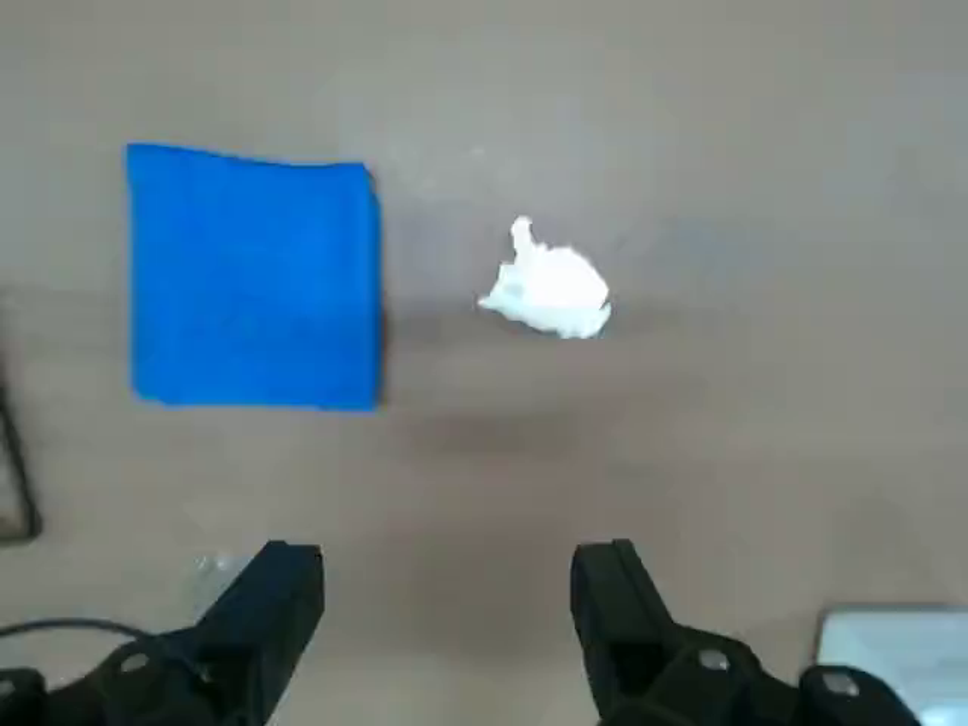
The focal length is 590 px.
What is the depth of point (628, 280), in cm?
46.1
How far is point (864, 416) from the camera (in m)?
0.490
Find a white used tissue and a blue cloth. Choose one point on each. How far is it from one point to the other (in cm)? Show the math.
White used tissue: pixel (549, 291), depth ≈ 44.0 cm
Blue cloth: pixel (257, 253), depth ≈ 42.0 cm
Gap across the image ≈ 21.4 cm
Depth gap = 44.0 - 42.0 = 2.0 cm
Total distance = √(gap across the image² + depth gap²) = √(21.4² + 2.0²) = 21.5 cm
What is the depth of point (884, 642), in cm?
49.7
